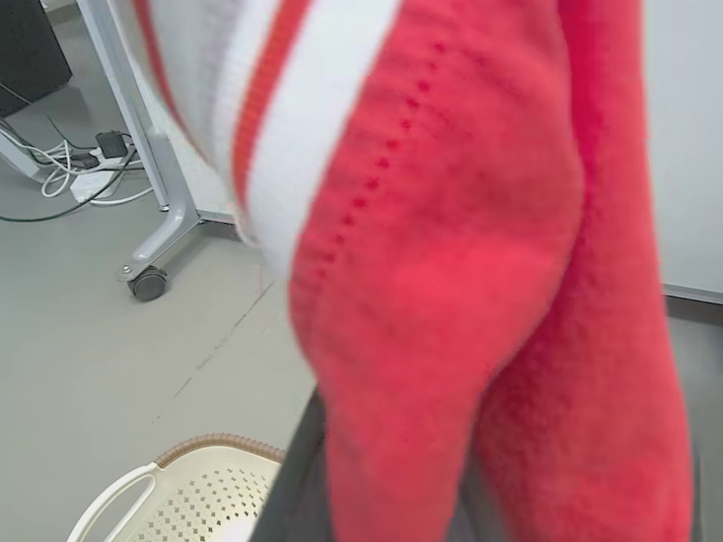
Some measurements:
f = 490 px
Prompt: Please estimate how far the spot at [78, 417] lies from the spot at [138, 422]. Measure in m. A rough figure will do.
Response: That's roughly 0.09 m.

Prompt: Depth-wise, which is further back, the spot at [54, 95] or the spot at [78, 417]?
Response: Probably the spot at [54, 95].

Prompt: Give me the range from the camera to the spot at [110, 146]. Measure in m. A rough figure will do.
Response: About 1.28 m.

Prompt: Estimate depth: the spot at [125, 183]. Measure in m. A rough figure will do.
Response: The camera is 1.22 m from the spot at [125, 183].

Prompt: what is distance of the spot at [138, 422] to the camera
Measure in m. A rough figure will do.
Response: Close to 0.66 m.

